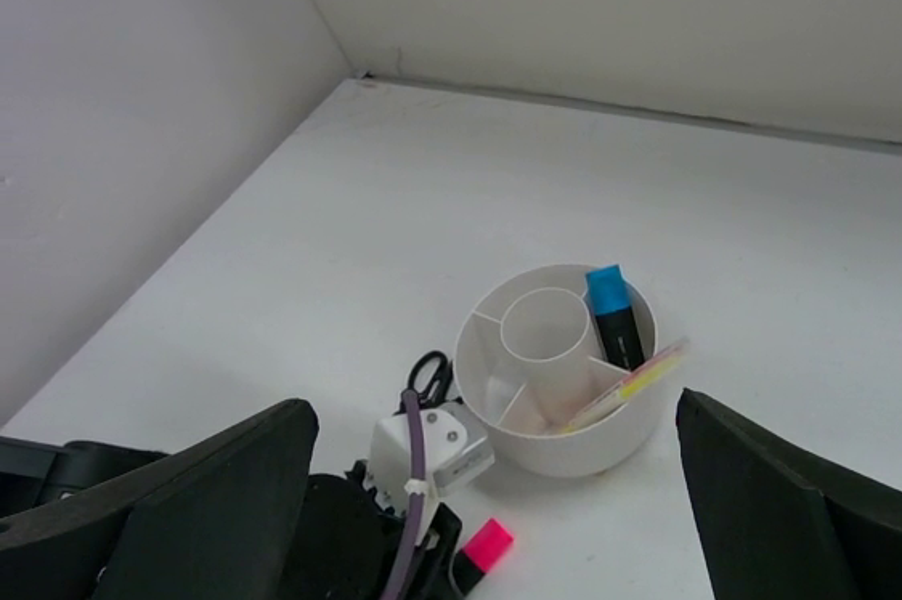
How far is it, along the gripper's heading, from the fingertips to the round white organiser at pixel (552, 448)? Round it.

approx. 13 centimetres

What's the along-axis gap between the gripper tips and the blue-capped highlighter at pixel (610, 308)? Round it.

approx. 22 centimetres

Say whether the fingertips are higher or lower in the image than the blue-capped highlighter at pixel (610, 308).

lower

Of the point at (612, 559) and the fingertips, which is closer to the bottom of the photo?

the point at (612, 559)

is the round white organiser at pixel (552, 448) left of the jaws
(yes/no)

no

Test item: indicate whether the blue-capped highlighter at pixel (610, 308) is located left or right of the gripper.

right

